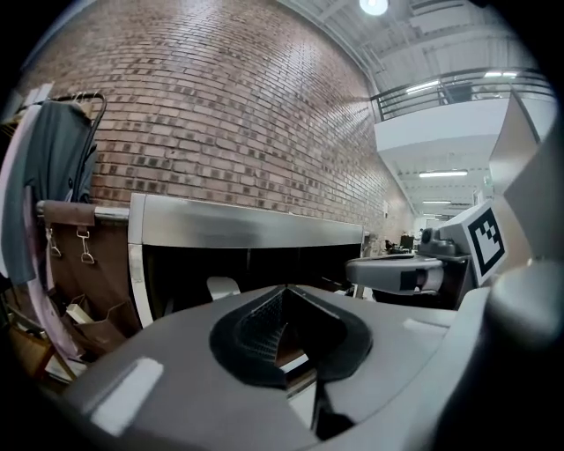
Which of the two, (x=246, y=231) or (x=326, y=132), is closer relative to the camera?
(x=246, y=231)

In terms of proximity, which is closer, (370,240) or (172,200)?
(172,200)

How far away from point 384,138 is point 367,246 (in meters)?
2.727

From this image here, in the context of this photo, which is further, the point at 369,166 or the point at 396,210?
the point at 396,210

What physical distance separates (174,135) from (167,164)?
169mm

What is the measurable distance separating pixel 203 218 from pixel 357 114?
2.660m

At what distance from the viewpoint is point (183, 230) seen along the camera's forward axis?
18.9 centimetres

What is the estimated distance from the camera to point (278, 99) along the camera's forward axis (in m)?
0.833

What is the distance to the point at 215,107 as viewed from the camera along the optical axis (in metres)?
0.603

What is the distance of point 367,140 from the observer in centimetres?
180.3

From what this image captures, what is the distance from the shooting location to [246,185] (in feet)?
2.508

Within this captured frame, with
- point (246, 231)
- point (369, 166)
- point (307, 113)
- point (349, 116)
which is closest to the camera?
point (246, 231)

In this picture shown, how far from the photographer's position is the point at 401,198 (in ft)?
11.545

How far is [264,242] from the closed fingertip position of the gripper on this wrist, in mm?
173

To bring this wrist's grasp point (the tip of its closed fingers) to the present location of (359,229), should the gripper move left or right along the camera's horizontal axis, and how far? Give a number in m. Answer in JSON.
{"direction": "right", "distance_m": 0.329}

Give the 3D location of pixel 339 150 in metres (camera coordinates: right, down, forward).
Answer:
(0.627, -0.808, 1.295)

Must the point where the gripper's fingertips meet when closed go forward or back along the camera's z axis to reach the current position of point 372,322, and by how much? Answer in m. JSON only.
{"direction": "back", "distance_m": 0.065}

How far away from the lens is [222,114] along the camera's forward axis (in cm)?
63.6

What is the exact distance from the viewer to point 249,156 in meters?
0.762

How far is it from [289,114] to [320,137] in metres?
0.373

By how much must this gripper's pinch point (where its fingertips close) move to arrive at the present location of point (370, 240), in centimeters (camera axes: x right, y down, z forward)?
(47.7, 4.4, 54.7)

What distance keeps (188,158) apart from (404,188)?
5.622 meters

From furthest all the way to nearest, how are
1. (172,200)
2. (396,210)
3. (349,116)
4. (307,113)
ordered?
(396,210) > (349,116) > (307,113) > (172,200)

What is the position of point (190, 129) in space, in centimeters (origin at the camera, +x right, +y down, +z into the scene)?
(-50.4, -51.3, 55.5)

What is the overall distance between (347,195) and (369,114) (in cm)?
237.7

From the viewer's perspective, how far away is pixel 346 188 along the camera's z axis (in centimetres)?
138.2

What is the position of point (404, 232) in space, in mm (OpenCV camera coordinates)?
(4819, 348, 4169)
